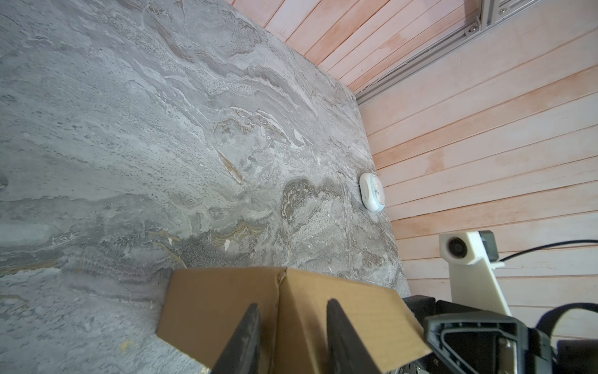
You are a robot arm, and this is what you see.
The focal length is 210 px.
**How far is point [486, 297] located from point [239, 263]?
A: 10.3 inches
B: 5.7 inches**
A: 10.3 inches

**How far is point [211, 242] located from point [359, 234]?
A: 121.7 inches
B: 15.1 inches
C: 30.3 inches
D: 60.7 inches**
B: 15.1 inches

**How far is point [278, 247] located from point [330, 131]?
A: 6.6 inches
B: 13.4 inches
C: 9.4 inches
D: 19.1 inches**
B: 13.4 inches

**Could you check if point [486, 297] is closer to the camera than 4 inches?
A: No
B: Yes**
A: No

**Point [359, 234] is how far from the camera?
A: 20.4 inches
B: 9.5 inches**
A: 20.4 inches

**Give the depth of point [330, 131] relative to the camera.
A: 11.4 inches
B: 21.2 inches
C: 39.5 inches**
B: 21.2 inches

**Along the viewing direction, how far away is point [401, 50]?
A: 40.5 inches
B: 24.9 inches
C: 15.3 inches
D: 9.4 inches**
B: 24.9 inches

